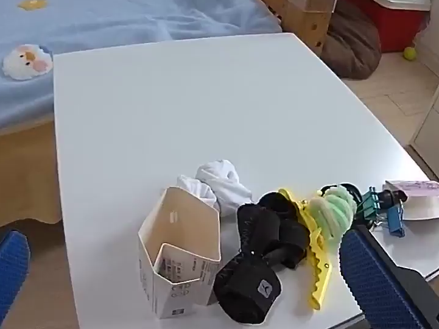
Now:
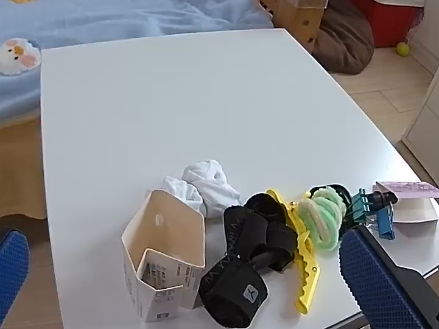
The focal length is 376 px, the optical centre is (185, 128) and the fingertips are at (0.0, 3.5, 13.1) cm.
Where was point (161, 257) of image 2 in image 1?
[177, 252]
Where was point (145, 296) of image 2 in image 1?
[161, 291]
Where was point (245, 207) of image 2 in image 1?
[258, 205]
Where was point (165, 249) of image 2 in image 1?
[181, 244]
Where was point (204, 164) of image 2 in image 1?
[217, 164]
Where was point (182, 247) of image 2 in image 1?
[198, 242]
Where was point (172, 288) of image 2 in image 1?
[189, 281]
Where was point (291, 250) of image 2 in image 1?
[304, 247]
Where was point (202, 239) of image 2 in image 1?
[217, 234]
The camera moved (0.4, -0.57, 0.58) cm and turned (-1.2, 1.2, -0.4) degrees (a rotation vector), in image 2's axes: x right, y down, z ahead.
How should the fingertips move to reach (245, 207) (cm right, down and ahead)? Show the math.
Same point in image 1: (258, 205)
Lens distortion: too large to triangulate
Estimated depth ~ 25.4 cm
Right of the camera ~ 4.2 cm
Down from the camera ~ 5.5 cm
Offset = (right, down, depth) - fingertips = (4.2, 5.5, 25.4) - (0.0, 3.5, 13.1) = (4.2, 2.0, 12.3) cm
Is that point where the fingertips would close? no
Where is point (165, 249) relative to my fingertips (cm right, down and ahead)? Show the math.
Same point in image 1: (181, 244)
Lens distortion: small
Corrected for the turn = (181, 244) rotated by (1.2, -1.2, 0.4) degrees = (172, 235)
Shift in y = 235 - 249 = -14 px
Pixels from centre = 235 - 128 = 107 px
Depth = (focal length * move down - pixels from centre * move ahead) / shift = (376 * (-0.57) - 107 * 0.58) / (-14) = (-214.32 - 62.06) / (-14) = -276.38 / (-14) = 19.7 cm
Right of the camera ~ -1.1 cm
Down from the camera ~ 6.6 cm
Offset = (right, down, depth) - fingertips = (-1.1, 6.6, 19.7) - (0.0, 3.5, 13.1) = (-1.1, 3.1, 6.6) cm
Is that point where the fingertips would close? no
